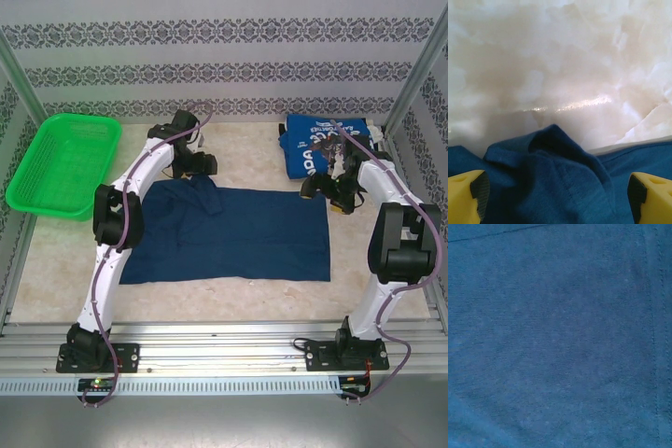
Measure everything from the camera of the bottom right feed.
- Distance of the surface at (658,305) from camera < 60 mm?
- no
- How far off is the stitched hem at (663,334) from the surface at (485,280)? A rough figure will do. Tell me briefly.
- Just about 101 mm.
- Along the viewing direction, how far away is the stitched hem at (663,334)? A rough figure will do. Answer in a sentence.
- The camera is 147 mm from the stitched hem at (663,334).
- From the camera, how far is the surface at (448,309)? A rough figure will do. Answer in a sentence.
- The surface at (448,309) sits about 190 mm away.
